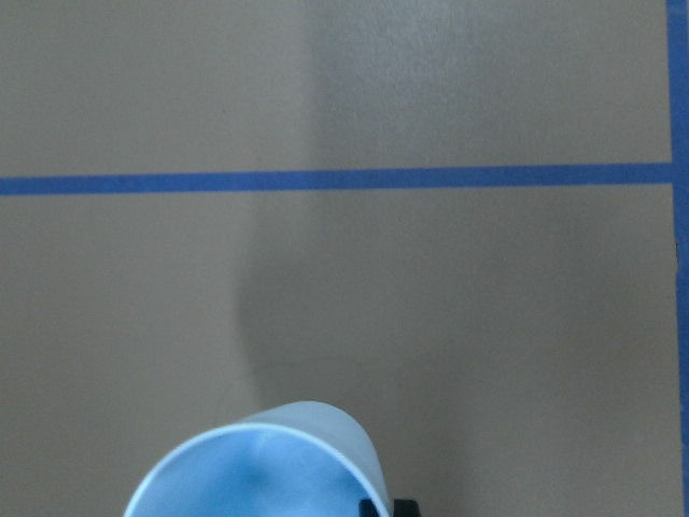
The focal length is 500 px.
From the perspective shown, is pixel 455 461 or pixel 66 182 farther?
pixel 66 182

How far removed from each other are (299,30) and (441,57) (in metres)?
0.076

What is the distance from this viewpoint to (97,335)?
26.6 cm

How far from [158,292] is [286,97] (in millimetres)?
123

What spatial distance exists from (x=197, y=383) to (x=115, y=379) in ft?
0.148

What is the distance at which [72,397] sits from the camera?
0.872 ft

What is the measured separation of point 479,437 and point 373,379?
0.189 feet

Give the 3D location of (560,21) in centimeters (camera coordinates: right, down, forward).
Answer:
(10.7, -11.7, 24.6)

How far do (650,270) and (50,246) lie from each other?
0.308m

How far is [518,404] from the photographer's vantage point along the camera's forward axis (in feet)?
0.782

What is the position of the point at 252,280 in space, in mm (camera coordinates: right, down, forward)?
(-47, 12, 258)

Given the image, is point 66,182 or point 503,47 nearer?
point 503,47

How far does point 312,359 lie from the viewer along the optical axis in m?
0.252

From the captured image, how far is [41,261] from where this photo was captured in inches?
10.73

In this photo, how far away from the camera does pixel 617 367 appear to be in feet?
0.768

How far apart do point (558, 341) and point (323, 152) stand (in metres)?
0.148

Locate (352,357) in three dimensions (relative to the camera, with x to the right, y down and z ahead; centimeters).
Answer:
(0.5, 4.9, 24.9)

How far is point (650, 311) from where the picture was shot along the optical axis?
234 millimetres

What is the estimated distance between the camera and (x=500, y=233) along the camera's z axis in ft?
0.801

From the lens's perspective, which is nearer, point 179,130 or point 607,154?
point 607,154

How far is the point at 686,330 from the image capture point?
0.759 ft
